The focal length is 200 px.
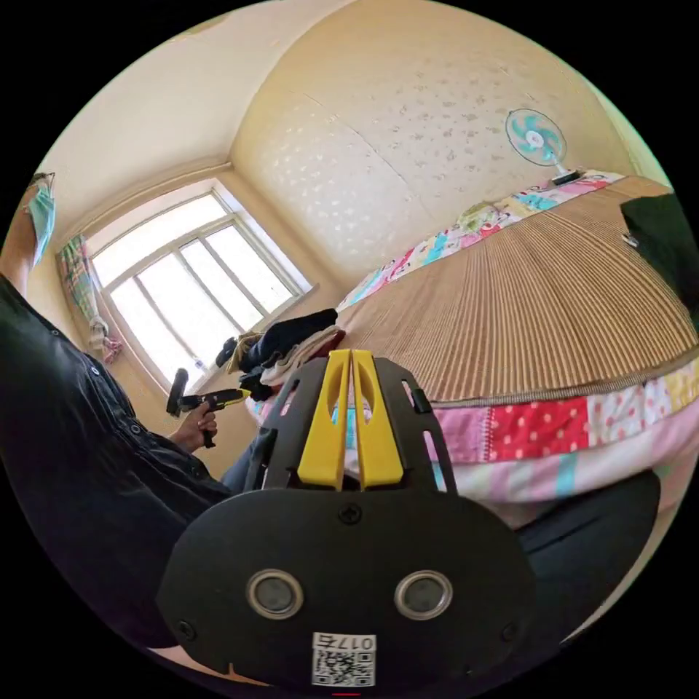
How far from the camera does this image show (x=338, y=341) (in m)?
0.905

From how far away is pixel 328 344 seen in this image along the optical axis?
864 mm

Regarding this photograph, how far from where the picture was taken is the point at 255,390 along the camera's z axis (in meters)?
1.039

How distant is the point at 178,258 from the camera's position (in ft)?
5.138

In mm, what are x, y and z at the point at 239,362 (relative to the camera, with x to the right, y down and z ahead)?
(-602, 31, 1038)

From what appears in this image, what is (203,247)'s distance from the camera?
5.794 feet

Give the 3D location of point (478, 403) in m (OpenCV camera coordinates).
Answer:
(0.169, 0.059, 0.230)

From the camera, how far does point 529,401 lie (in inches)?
6.88

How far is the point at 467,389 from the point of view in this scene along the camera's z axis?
0.880 ft

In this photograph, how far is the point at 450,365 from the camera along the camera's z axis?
327mm

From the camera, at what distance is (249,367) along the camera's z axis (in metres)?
1.032
